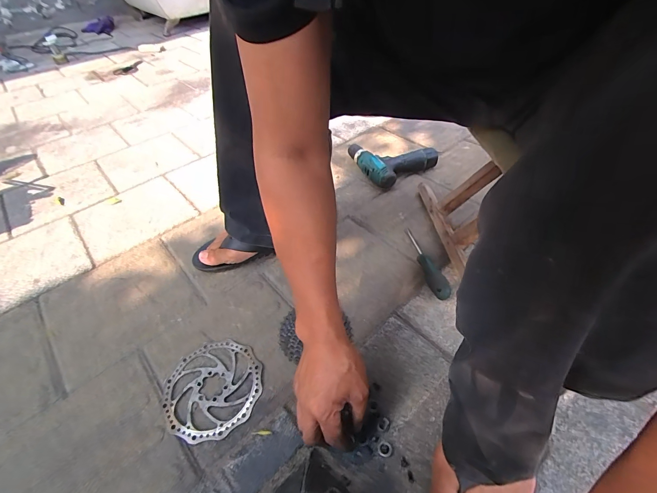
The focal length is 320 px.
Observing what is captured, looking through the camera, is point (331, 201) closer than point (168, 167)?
Yes

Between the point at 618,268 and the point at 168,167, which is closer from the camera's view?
the point at 618,268

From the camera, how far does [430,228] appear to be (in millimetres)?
726

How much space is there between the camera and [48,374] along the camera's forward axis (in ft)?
1.695

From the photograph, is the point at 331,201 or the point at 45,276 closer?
the point at 331,201

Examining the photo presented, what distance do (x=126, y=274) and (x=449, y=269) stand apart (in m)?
0.658

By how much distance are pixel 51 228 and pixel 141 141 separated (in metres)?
0.440

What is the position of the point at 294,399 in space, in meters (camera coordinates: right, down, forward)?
(-0.052, 0.234, 0.493)

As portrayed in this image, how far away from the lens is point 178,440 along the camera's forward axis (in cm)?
45.3

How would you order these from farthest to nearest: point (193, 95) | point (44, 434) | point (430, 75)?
1. point (193, 95)
2. point (44, 434)
3. point (430, 75)

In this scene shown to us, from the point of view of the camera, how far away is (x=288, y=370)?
1.710ft

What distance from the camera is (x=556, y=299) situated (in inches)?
7.51

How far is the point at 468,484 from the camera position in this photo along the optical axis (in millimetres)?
375

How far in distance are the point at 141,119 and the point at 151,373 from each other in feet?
3.433

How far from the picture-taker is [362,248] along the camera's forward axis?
708mm

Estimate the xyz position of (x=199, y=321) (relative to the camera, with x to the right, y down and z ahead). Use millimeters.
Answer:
(-236, 138, 591)

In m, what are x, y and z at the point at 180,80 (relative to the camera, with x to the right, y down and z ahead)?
(-0.659, -0.735, 1.435)

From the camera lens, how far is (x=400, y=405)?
18.76 inches

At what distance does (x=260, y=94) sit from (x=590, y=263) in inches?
11.39

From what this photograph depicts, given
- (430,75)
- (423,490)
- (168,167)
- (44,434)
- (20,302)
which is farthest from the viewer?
(168,167)

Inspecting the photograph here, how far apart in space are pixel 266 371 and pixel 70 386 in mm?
309

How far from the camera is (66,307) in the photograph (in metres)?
0.593

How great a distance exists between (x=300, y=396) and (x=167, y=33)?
2.279 m
